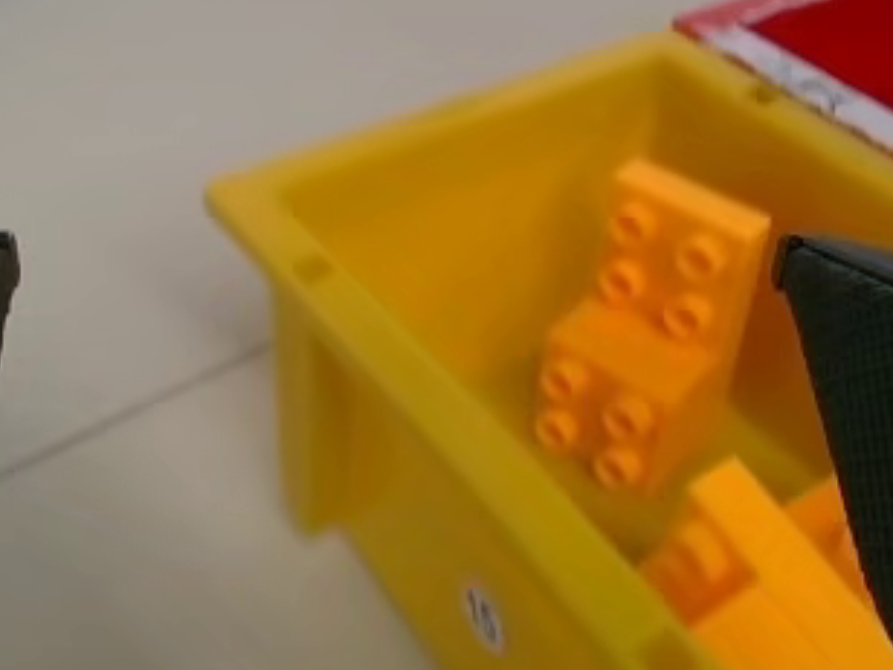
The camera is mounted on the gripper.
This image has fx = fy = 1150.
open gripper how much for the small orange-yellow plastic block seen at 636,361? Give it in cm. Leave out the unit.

3.2

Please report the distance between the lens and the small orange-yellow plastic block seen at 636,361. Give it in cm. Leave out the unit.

23.7

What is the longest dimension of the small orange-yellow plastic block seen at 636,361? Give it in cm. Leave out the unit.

6.3

